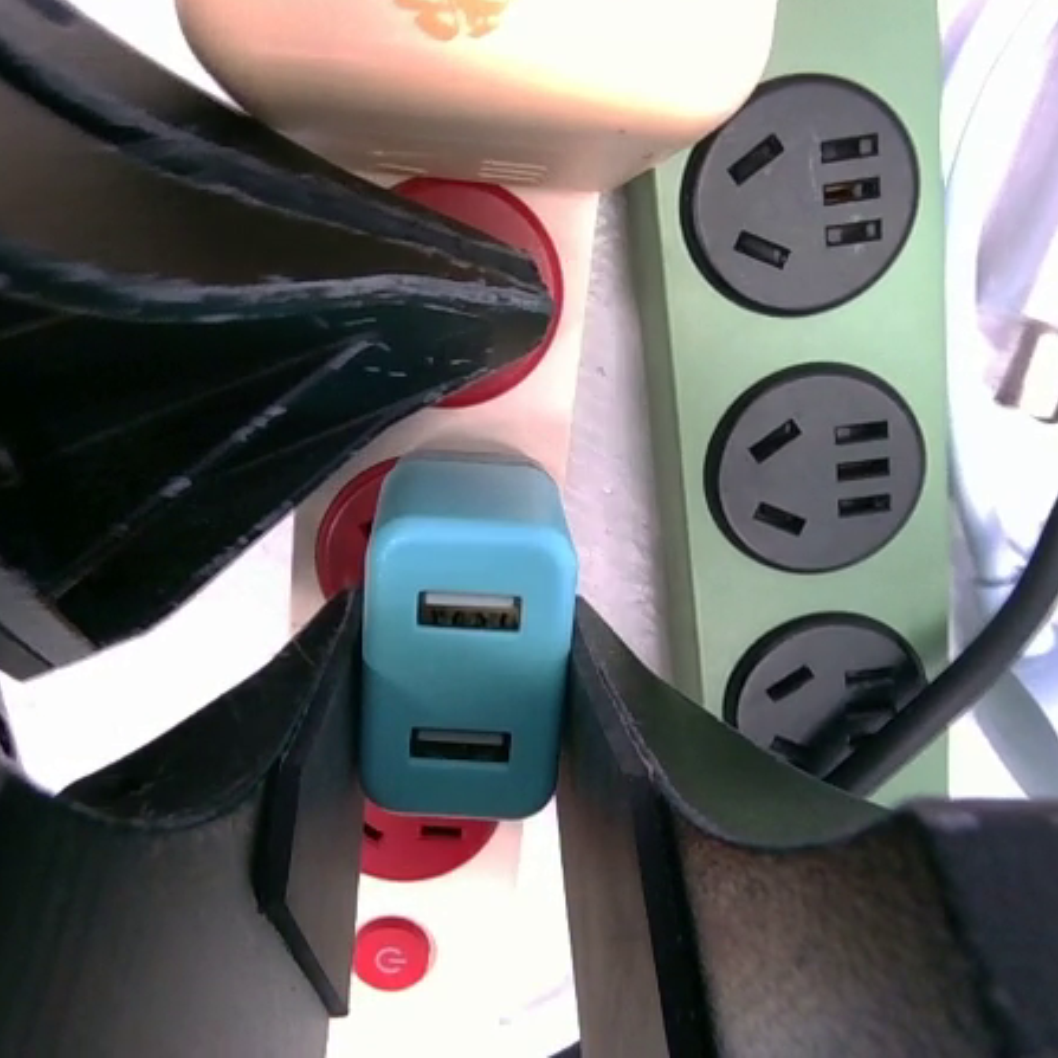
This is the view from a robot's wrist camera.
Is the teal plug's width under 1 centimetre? no
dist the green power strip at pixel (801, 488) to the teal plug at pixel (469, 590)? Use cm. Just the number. 7.4
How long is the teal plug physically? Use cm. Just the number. 5.0
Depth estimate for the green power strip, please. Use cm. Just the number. 16.1
